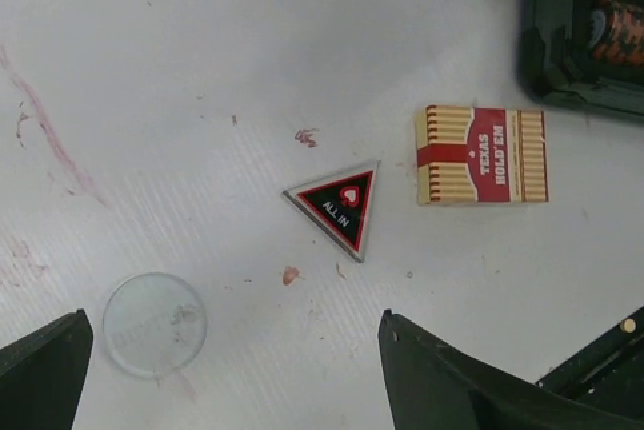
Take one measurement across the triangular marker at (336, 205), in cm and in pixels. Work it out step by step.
Real span ≈ 5.6 cm
Edges: (288, 198), (370, 211)
Apparent span = √((370 - 288)² + (211 - 198)²) = 83 px
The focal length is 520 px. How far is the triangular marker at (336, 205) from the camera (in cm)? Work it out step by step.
Distance = focal length · real span / apparent span = 520 · 5.6 / 83 = 35.1 cm
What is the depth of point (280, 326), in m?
0.34
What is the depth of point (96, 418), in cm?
31.1
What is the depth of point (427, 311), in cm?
36.1
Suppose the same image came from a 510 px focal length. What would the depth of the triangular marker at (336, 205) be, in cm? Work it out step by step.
Distance = focal length · real span / apparent span = 510 · 5.6 / 83 = 34.4 cm
